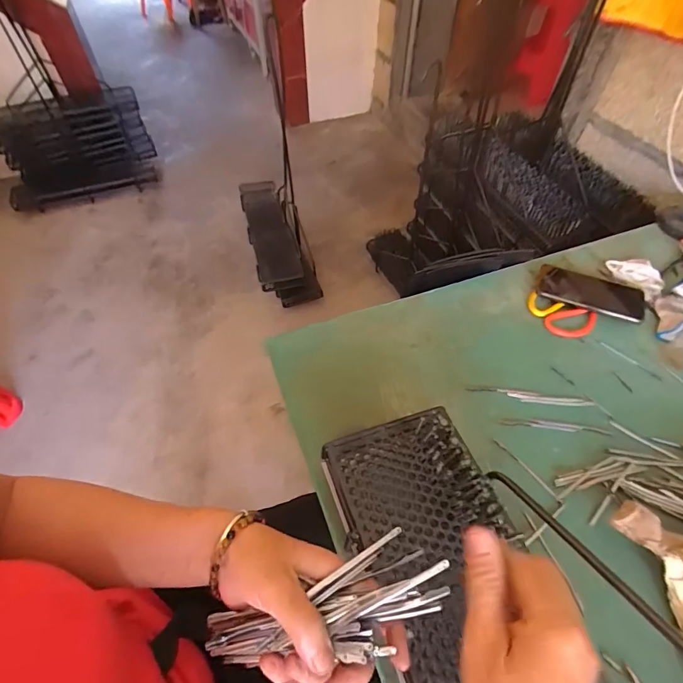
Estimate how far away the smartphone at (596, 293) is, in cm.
64.4
